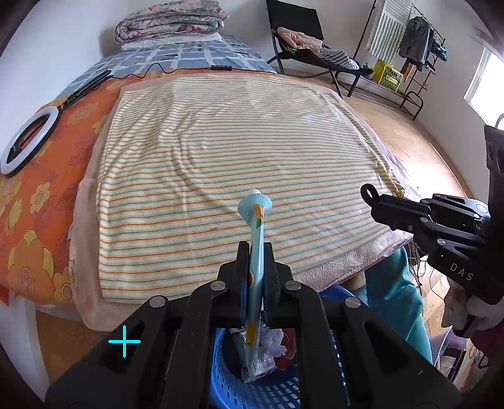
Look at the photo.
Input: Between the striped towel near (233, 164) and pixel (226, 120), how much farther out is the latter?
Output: About 2.1 inches
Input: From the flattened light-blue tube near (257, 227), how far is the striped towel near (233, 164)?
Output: About 6.6 inches
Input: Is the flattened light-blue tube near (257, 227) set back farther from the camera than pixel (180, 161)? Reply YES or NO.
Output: NO
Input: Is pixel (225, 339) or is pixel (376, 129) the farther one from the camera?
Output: Pixel (376, 129)
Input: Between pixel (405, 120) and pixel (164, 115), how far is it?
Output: About 104.1 inches
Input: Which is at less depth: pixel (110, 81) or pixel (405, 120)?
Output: Pixel (110, 81)
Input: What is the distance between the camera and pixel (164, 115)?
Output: About 11.7 inches
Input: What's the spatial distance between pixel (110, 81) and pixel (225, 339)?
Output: About 31.0 inches
